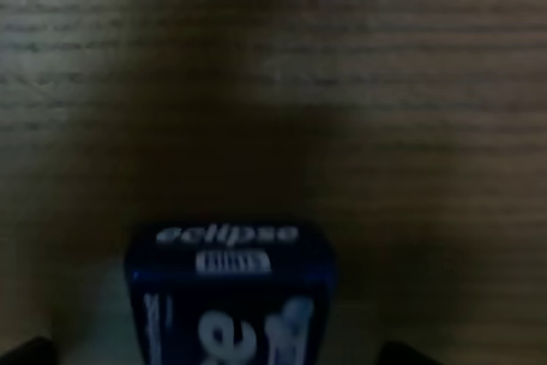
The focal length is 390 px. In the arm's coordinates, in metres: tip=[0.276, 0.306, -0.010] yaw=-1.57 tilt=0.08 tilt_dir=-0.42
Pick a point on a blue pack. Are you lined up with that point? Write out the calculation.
Blue pack: pixel (230, 324)
Where the gripper would land: (223, 340)
Gap right in the picture ≈ 0.000 m
Gap up in the picture ≈ 0.025 m
Picture right, in the arm's axes = (cos(yaw), sin(yaw)) = (cos(-1.57), sin(-1.57)) = (0.001, -1.000)
Picture up, in the arm's axes = (-sin(yaw), cos(yaw)) = (1.000, 0.001)
Move = gap right * picture right + gap up * picture up = 0.000 * (0.001, -1.000) + 0.025 * (1.000, 0.001) = (0.025, 0.000) m
New position = tip + move = (0.276, 0.306) + (0.025, 0.000) = (0.301, 0.306) m
Distance to move = sqrt(0.025^2 + 0.000^2) = 0.025 m
Lined up (within 0.02 m)? 0.025 >= 0.02, so no
